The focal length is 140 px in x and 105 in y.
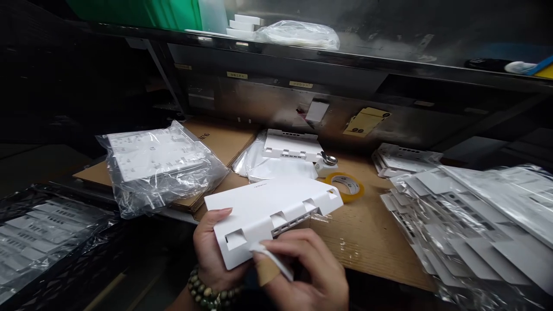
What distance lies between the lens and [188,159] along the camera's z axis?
1.028ft

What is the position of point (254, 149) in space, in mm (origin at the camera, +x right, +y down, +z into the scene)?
(-78, -38, 532)

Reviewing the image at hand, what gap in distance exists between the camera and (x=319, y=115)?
498mm

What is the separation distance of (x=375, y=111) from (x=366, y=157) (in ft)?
0.899

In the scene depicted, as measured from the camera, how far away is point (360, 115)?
47.6 cm

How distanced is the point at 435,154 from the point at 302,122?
21.80 inches

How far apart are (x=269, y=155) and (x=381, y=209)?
0.419 m

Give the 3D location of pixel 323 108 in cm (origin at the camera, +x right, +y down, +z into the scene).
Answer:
(17.1, -22.3, 47.0)

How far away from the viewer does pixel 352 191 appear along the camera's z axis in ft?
1.406

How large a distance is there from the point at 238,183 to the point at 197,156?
16.4 cm

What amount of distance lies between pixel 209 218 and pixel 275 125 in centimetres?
63.1

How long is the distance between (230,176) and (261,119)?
1.303ft

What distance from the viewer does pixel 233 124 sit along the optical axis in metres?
0.655

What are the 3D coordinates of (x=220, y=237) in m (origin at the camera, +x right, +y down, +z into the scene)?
(-0.064, 0.127, 0.161)

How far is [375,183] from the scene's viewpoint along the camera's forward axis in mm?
487

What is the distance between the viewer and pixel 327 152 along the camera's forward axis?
0.657 meters

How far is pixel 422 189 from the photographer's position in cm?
30.2

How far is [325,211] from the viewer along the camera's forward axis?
240mm
